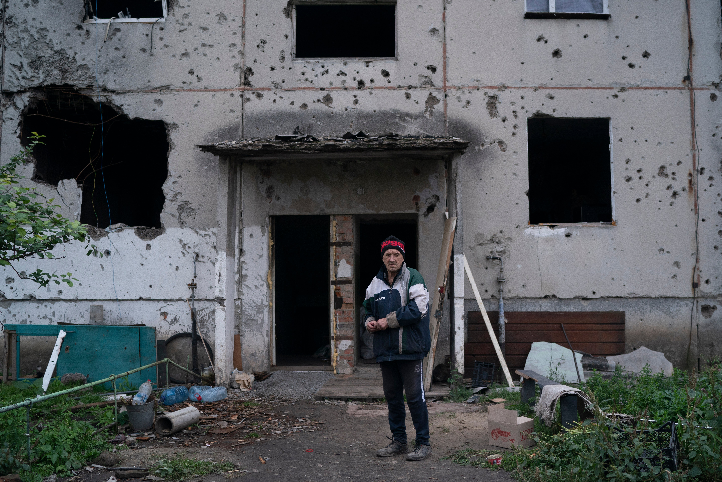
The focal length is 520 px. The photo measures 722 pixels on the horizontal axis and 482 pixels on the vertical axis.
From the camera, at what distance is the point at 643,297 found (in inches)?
307

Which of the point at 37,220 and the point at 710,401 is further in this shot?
the point at 37,220

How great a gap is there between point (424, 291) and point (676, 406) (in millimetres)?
2568

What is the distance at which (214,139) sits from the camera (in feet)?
26.8

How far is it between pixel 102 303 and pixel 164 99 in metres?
3.36

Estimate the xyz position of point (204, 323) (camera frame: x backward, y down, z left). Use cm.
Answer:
(-802, 128, 243)

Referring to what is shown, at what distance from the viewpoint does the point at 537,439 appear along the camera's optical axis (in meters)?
4.23

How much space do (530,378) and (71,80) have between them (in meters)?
8.10

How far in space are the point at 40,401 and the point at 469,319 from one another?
559 cm

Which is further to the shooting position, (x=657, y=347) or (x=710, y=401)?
(x=657, y=347)

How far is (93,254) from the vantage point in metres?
8.04

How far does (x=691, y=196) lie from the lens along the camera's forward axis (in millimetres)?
7883

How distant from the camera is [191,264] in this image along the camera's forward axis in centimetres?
809

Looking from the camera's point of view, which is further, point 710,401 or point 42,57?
point 42,57

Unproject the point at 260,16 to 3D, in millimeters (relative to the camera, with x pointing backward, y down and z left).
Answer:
(-8273, -3585, 1612)

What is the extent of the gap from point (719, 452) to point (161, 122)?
8251mm

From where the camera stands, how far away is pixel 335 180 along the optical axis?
27.2 feet

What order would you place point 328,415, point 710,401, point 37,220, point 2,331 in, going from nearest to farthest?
point 710,401
point 37,220
point 328,415
point 2,331

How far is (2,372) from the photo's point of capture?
7309 millimetres

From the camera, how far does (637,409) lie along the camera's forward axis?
4.77 meters

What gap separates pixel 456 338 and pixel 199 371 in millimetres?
3907

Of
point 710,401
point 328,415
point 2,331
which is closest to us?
point 710,401

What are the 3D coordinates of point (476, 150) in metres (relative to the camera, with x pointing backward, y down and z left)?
(-8.05, -1.40, -1.79)
